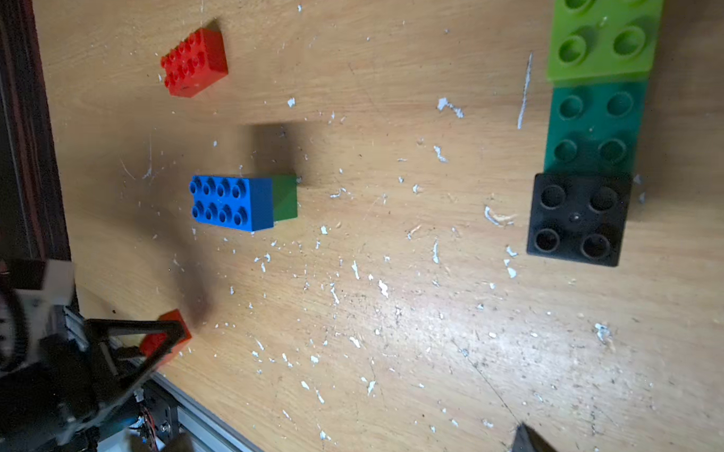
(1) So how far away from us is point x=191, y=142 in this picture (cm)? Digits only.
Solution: 34.4
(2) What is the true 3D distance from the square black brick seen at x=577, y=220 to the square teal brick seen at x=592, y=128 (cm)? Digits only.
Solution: 3.7
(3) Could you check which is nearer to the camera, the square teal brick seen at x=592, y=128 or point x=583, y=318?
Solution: square teal brick seen at x=592, y=128
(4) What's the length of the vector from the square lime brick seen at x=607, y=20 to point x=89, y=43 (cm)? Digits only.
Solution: 54.7
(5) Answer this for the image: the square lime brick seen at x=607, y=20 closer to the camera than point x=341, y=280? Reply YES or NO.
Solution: YES
